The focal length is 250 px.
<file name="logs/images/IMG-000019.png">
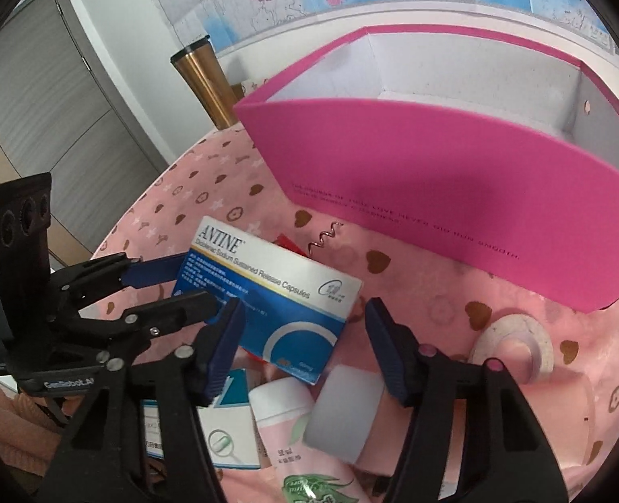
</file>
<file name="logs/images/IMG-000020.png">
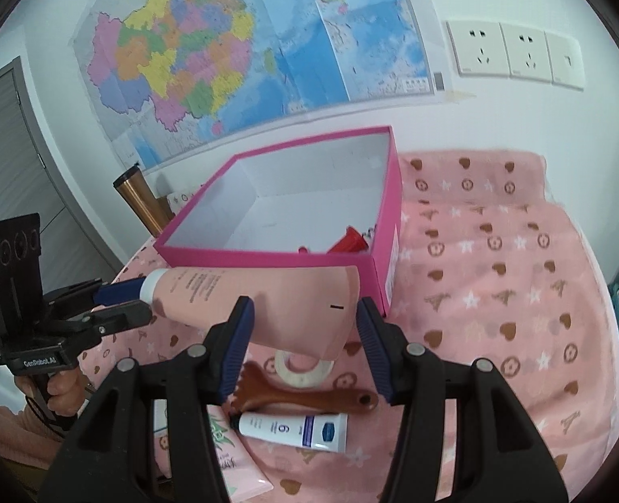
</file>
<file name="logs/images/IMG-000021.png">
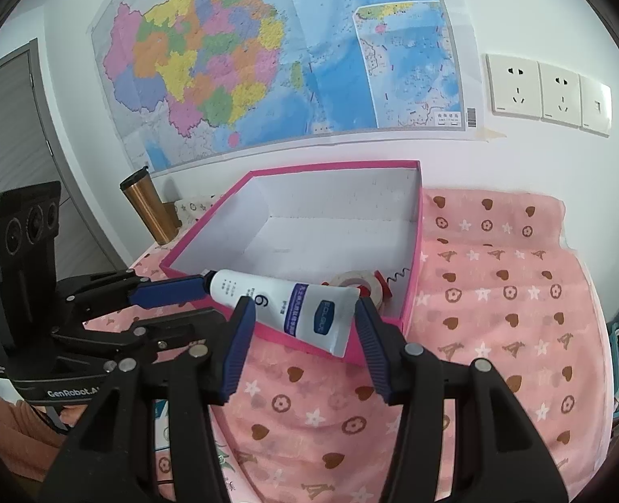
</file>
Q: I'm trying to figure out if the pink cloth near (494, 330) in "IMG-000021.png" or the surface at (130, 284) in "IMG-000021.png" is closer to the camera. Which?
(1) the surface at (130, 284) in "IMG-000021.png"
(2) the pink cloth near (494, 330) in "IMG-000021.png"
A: (1) the surface at (130, 284) in "IMG-000021.png"
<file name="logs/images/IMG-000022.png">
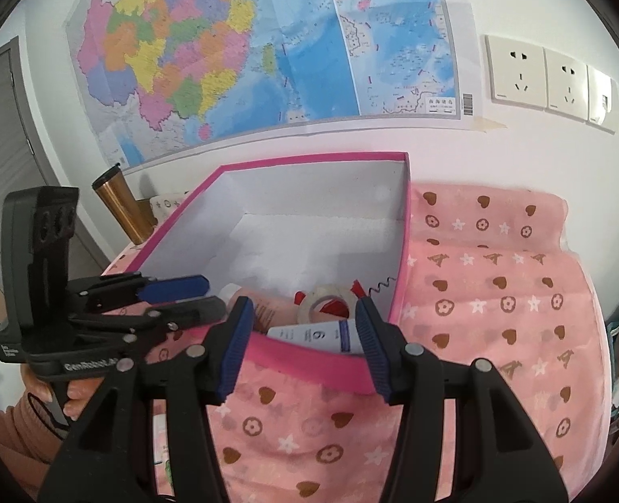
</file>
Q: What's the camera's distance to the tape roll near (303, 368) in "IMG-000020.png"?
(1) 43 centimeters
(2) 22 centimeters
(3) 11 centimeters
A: (2) 22 centimeters
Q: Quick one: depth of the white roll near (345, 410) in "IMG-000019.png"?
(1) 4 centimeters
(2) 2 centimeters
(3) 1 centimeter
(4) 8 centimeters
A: (4) 8 centimeters
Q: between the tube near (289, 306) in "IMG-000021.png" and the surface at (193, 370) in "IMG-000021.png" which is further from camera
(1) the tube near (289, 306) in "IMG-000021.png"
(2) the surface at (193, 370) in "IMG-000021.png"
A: (1) the tube near (289, 306) in "IMG-000021.png"
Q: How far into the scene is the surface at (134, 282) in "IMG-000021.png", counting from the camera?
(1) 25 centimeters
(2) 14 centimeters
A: (2) 14 centimeters
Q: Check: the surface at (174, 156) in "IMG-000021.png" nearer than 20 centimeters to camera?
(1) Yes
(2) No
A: (2) No
